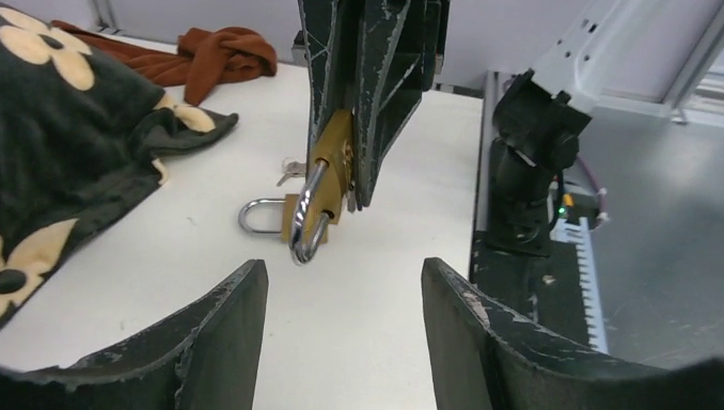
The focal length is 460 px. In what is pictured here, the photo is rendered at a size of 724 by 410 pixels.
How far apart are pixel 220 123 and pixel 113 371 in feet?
1.921

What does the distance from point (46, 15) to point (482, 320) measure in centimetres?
92.8

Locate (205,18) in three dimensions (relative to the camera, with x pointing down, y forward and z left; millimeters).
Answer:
(-340, 833, 286)

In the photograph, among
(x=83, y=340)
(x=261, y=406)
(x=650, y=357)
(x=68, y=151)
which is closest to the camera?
(x=261, y=406)

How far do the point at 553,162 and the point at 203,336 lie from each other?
1.518ft

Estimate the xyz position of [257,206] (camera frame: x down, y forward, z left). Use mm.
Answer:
(2, 531, 121)

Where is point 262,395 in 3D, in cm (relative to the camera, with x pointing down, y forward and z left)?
(15.9, 38.0, 8.3)

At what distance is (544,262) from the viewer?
0.500 meters

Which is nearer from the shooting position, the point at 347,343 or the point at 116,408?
the point at 116,408

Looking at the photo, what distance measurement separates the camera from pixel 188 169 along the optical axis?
566 mm

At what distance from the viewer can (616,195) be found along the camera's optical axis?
0.589 m

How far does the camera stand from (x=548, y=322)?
447 mm

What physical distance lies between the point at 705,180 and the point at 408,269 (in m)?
0.444

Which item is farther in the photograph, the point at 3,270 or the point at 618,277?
the point at 618,277

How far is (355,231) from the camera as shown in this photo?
51.7 cm

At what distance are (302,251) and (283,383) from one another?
266 millimetres

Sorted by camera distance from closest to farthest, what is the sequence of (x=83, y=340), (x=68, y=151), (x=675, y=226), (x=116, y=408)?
(x=116, y=408) → (x=83, y=340) → (x=68, y=151) → (x=675, y=226)

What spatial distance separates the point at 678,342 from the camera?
1.457ft

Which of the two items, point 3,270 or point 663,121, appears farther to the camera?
point 663,121

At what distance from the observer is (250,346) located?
4.70 inches

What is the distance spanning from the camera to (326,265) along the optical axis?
480 mm

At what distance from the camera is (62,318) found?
412mm

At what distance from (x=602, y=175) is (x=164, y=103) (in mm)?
586
